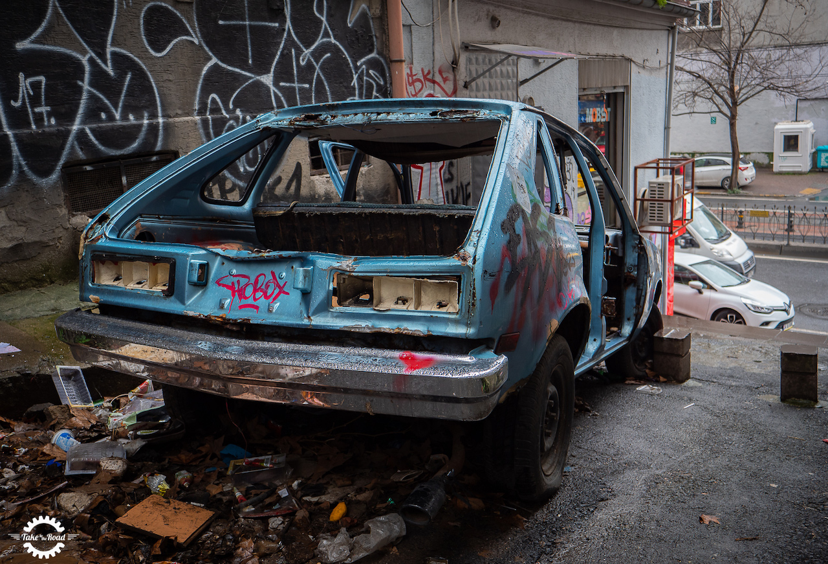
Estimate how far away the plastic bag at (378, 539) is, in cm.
285.7
